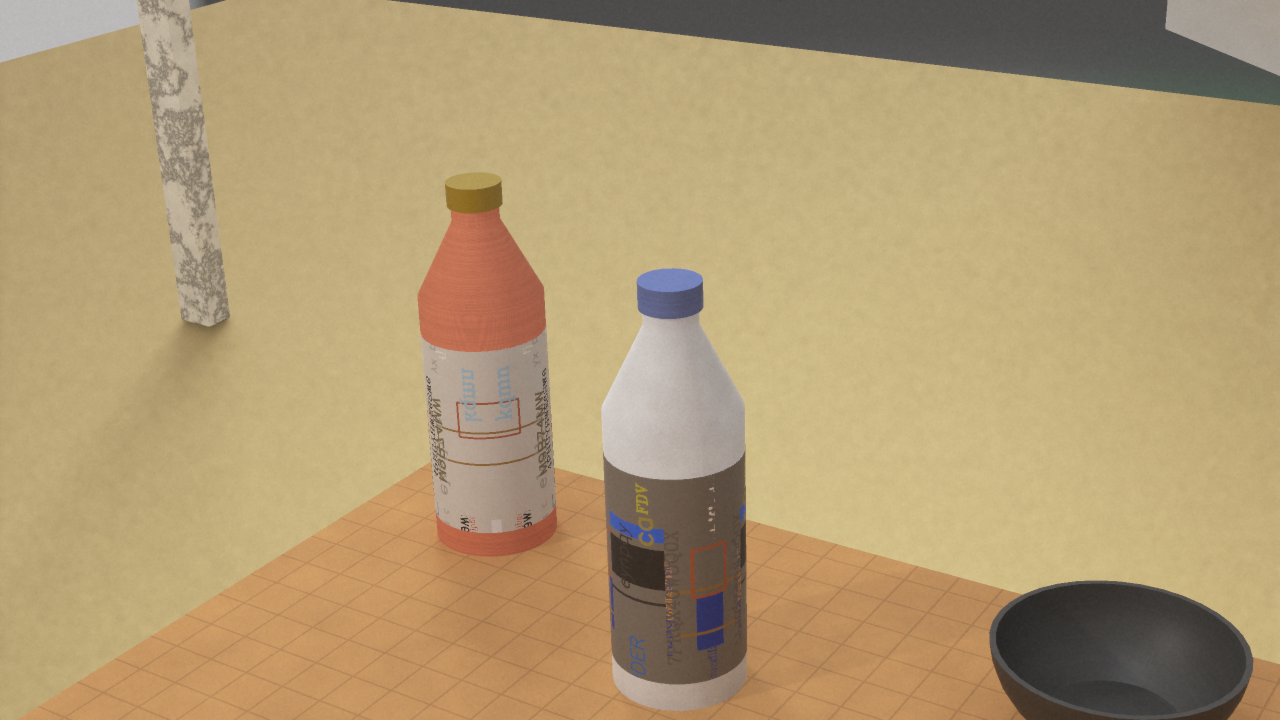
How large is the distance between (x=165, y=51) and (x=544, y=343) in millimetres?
2680

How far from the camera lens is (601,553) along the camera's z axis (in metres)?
1.011

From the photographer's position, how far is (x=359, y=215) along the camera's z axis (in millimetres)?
4307

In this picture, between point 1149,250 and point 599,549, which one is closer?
point 599,549

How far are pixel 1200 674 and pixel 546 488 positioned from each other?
1.195ft

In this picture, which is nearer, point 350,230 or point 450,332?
point 450,332

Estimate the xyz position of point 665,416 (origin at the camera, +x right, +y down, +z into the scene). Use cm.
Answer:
(1.1, 2.5, 81.2)

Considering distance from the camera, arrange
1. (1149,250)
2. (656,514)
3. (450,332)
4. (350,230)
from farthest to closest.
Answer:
(350,230) > (1149,250) > (450,332) > (656,514)

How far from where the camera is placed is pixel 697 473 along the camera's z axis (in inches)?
32.28

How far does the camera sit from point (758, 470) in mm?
3021

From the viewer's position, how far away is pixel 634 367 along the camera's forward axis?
2.693ft

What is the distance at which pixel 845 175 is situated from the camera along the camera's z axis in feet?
14.683

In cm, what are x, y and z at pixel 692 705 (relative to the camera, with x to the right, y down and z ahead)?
(2.5, 16.6, 86.8)

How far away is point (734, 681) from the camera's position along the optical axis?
0.877 meters

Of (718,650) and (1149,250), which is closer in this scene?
(718,650)

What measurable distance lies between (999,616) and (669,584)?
0.517 ft

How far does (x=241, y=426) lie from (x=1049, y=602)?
2535 millimetres

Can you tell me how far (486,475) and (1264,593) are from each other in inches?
75.52

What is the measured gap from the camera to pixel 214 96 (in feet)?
17.586

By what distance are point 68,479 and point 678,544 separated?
8.030 feet

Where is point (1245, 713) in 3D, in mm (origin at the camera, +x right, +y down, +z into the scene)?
(285, 167, 853)

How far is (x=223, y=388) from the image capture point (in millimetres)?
3399

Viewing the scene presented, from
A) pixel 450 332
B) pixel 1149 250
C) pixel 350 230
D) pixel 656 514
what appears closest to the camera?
pixel 656 514
